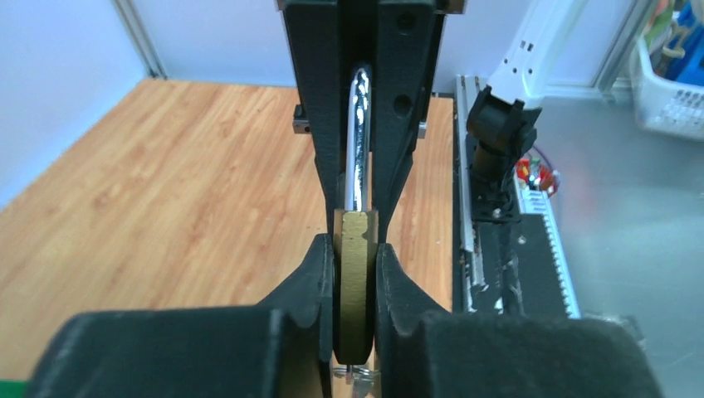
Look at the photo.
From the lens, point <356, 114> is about 13.9 cm away.
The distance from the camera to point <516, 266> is 46.5 cm.
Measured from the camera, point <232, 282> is 46.6 cm away.
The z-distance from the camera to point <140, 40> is 81.1 cm.
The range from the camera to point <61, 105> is 65.7 cm.
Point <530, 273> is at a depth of 45.8 cm.
